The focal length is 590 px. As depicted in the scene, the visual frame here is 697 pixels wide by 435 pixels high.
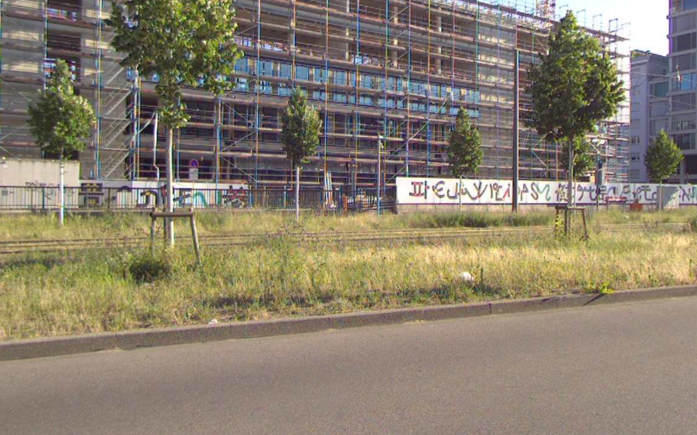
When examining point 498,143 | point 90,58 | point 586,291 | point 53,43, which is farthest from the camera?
point 498,143

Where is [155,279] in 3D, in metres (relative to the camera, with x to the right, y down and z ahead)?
(-2.73, 0.83, 8.53)

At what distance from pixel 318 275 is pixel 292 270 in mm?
522

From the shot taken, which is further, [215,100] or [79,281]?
[215,100]

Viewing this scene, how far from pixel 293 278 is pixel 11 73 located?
121 ft

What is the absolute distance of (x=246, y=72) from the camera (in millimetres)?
46287

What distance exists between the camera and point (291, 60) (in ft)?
163

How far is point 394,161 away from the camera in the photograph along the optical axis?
5560 centimetres

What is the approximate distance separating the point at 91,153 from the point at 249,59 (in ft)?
46.2

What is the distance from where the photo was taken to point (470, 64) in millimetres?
61380

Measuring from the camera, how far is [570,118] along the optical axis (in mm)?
14691

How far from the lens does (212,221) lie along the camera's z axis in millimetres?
23671

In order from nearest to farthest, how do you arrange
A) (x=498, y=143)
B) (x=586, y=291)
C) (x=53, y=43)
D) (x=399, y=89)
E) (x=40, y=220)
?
(x=586, y=291), (x=40, y=220), (x=53, y=43), (x=399, y=89), (x=498, y=143)

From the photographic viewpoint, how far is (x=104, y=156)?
42180 millimetres

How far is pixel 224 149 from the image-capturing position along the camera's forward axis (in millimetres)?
45309

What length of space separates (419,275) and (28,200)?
1029 inches

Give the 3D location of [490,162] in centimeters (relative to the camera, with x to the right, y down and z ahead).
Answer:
(1453, -547, 6041)

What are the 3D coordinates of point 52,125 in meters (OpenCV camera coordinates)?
(-10.69, -3.23, 21.38)

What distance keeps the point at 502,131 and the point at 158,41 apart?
2265 inches

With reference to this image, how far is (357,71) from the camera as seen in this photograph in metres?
53.0

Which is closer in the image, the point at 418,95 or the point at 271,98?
the point at 271,98

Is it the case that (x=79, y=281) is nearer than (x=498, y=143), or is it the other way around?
(x=79, y=281)

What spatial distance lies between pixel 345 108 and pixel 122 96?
1819 cm
